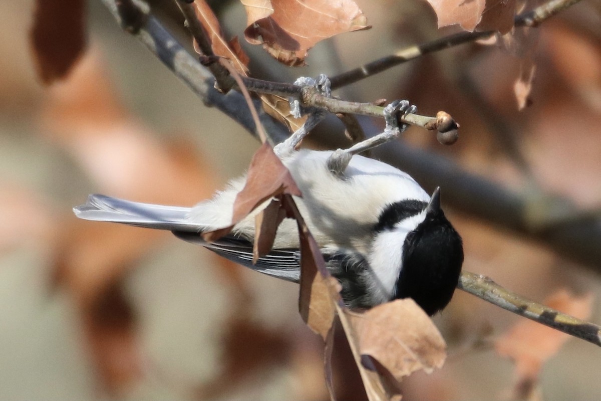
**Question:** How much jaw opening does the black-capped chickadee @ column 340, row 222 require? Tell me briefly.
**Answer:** Looks like 4.5 cm.

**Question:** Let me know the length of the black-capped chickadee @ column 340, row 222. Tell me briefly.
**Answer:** 11.8 cm or so.

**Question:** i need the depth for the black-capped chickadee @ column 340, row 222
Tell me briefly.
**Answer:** That's 29.1 cm.

